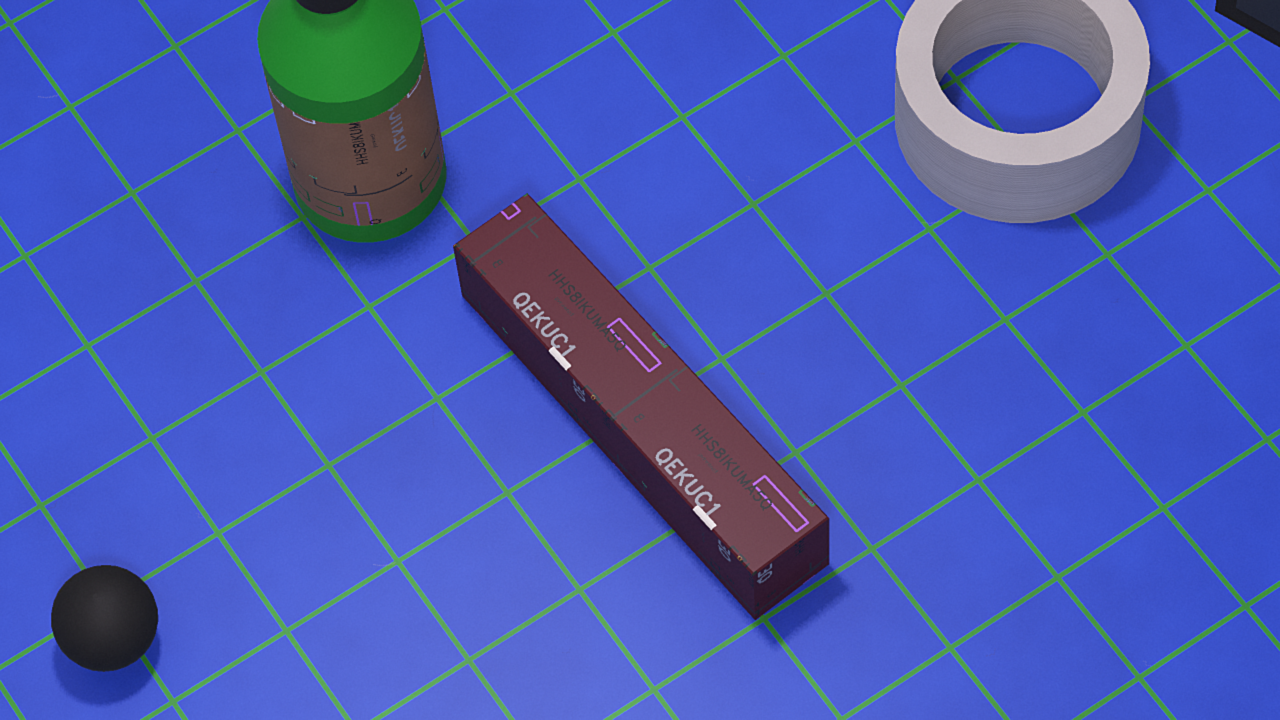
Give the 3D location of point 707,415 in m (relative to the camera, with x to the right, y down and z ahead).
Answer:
(0.027, 0.022, 1.520)

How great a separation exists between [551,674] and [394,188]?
0.720ft

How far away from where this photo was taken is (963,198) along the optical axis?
63.03 inches

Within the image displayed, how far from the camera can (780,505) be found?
150.0 cm

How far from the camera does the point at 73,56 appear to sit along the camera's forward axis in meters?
1.668

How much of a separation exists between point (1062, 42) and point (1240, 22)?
0.154 m

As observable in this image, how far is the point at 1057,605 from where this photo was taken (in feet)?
4.996

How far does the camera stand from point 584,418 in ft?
5.103

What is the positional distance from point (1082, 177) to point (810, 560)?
207 millimetres

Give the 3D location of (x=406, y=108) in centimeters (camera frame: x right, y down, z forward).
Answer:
(-9.5, -10.3, 154.3)

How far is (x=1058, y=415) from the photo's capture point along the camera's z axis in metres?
1.563

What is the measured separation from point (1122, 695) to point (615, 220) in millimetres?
302

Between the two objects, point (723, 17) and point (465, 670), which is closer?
point (465, 670)

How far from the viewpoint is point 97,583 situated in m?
1.501

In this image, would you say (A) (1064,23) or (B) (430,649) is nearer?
(B) (430,649)

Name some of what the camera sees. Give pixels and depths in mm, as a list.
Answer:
- ball [104, 618]: 1495 mm

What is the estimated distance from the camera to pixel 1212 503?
5.055 feet
